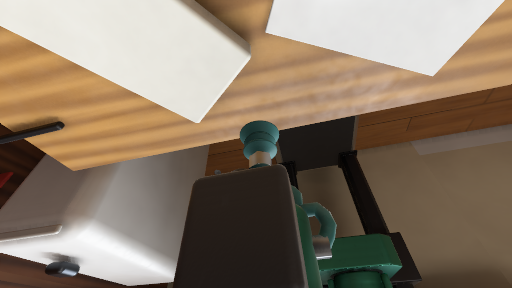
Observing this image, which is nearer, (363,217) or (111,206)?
(111,206)

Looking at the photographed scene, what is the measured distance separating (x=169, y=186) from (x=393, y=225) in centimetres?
121.5

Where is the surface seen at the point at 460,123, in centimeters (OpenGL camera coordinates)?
(135.5, 13.6, -142.2)

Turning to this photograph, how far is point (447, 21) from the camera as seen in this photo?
262 millimetres

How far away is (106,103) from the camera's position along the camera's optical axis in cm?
34.2

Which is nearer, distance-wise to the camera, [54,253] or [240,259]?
[240,259]

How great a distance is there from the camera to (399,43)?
0.918ft

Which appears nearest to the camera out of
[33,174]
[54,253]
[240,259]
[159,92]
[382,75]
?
[240,259]

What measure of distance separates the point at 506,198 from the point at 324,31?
5.320 ft

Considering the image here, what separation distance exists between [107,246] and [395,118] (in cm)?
157.6

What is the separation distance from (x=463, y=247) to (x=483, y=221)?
196 millimetres

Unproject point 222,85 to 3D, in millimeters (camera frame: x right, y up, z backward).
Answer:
(-44, 77, -284)

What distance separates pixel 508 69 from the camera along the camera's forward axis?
0.316 meters

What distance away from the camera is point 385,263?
2.029 ft

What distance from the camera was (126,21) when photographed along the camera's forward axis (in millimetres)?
225

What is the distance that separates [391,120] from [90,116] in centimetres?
154.7

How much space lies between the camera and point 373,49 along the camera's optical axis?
0.935 feet

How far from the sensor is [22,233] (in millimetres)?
463

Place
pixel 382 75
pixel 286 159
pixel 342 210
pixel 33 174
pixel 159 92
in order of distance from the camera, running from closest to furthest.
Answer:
pixel 159 92
pixel 382 75
pixel 33 174
pixel 286 159
pixel 342 210

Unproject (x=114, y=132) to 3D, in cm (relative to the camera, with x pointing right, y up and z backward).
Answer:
(-25.6, 2.1, -38.9)

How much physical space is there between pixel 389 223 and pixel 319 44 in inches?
51.40

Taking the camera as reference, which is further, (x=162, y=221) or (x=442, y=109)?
(x=442, y=109)

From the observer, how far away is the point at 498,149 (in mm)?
1348
